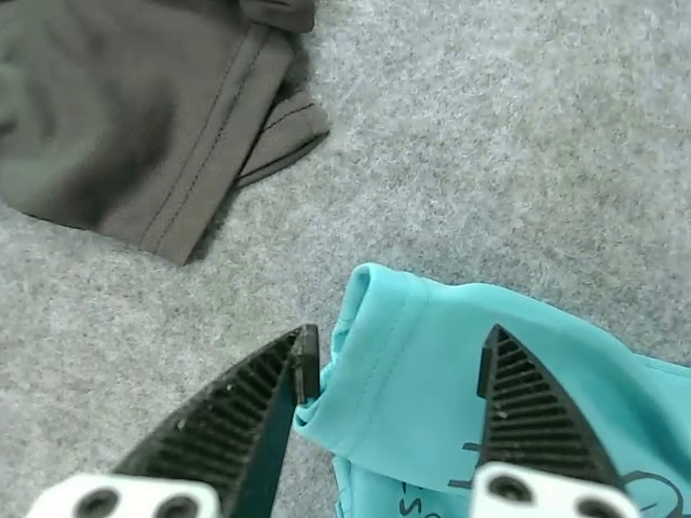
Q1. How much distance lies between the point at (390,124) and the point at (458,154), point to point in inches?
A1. 1.1

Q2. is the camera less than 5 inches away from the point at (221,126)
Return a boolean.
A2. False

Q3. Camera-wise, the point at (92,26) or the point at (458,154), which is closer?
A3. point at (92,26)

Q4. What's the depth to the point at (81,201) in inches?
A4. 6.5

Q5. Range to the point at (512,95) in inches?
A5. 7.6

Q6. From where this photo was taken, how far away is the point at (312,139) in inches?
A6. 7.3

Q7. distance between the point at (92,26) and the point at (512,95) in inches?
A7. 6.0

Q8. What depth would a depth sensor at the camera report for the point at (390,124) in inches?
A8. 7.5

